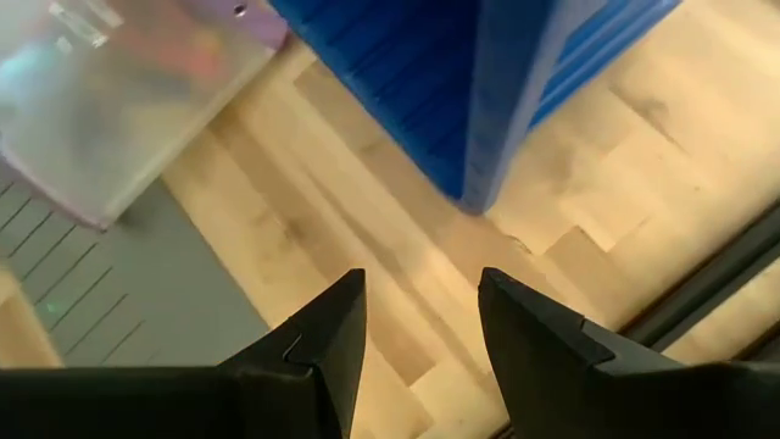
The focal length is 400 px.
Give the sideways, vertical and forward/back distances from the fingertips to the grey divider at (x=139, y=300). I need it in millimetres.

Left: 238 mm, down: 136 mm, forward: 210 mm

